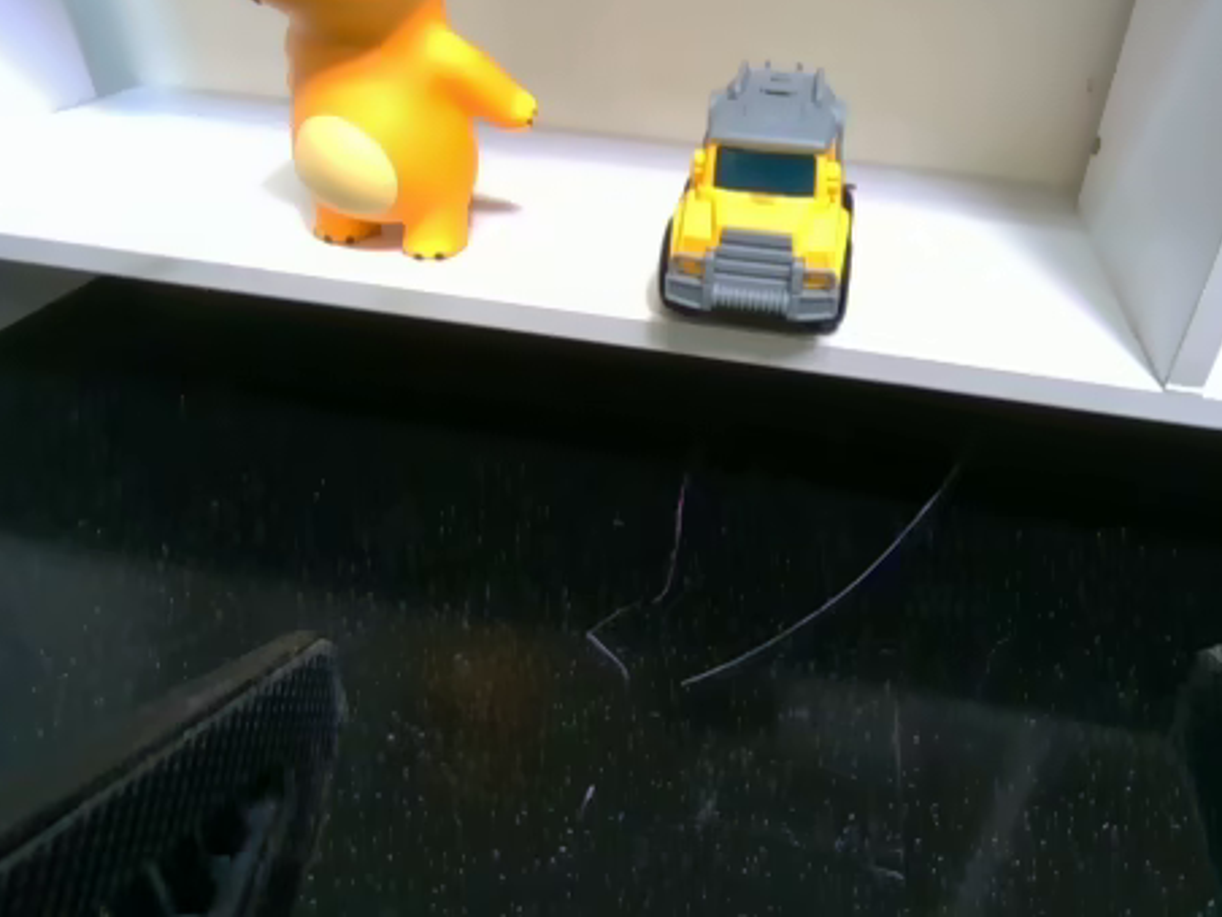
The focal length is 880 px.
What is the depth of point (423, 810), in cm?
25.0
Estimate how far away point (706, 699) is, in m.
0.287
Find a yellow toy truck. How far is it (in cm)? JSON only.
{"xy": [761, 228], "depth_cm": 27.1}
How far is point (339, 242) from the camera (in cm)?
33.9
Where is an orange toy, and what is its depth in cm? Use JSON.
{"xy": [393, 82], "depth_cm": 29.8}
